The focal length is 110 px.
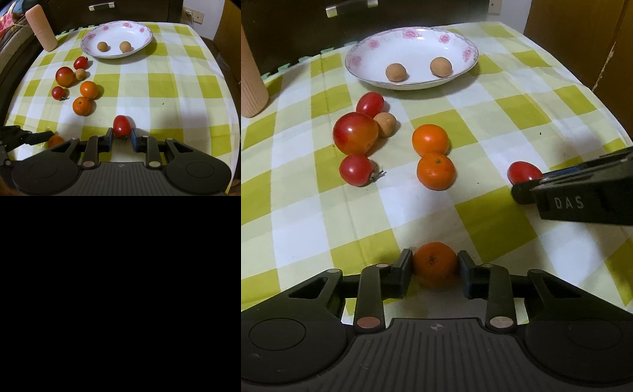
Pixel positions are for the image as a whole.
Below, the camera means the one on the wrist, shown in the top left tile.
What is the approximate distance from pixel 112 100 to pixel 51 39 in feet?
1.030

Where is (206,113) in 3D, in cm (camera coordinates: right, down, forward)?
(15.5, 1.7, 16.3)

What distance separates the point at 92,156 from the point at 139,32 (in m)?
0.317

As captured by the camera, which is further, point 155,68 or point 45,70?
point 45,70

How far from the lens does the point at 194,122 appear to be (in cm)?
16.1

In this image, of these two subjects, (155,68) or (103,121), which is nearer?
(103,121)

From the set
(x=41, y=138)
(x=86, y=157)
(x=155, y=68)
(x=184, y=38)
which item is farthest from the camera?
(x=184, y=38)

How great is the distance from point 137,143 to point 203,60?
268mm

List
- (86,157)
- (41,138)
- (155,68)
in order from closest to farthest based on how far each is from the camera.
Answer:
(86,157) < (41,138) < (155,68)

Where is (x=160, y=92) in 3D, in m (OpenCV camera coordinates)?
(0.071, -0.023, 0.196)

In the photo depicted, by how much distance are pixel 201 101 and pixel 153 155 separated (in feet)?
0.569

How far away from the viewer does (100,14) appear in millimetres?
304

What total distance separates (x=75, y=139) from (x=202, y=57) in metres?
0.323

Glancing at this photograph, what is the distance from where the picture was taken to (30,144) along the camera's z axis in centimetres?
12.2

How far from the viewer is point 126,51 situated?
228 mm

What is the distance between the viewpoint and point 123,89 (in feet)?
0.684

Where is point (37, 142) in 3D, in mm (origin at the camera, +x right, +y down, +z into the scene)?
(-135, 61, 137)

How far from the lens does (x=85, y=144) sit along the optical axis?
87 millimetres

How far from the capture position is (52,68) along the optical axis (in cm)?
26.4

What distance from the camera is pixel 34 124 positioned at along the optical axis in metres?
0.191

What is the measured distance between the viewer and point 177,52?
235mm

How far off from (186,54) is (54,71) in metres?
0.352

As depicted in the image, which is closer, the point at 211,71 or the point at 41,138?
the point at 41,138
